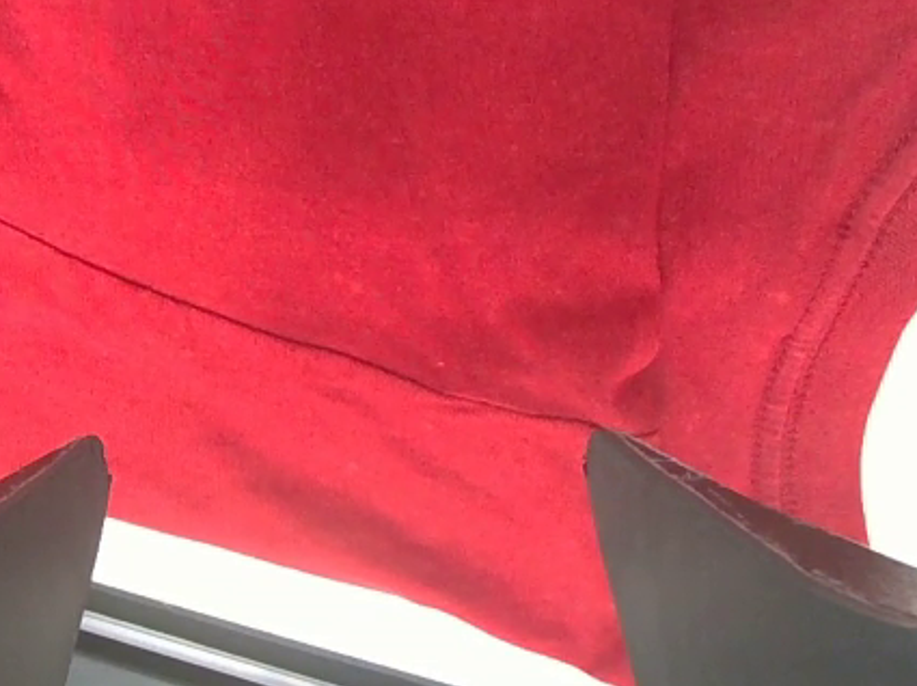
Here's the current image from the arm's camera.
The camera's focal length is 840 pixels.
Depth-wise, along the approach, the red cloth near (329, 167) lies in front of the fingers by 3.1 inches.
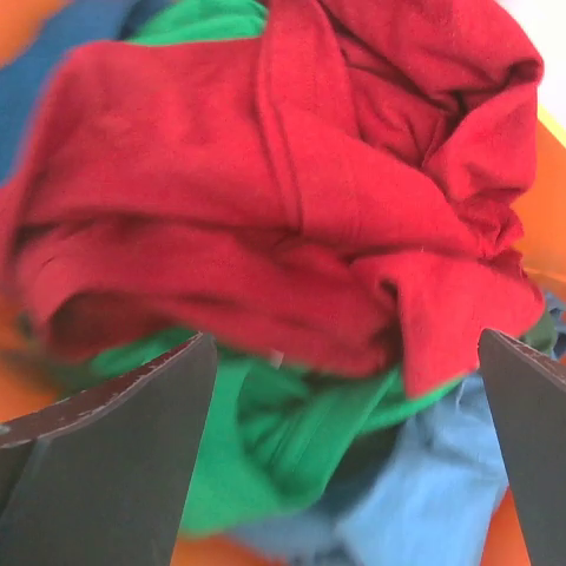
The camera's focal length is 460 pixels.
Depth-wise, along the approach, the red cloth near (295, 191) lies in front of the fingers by 2.9 inches.
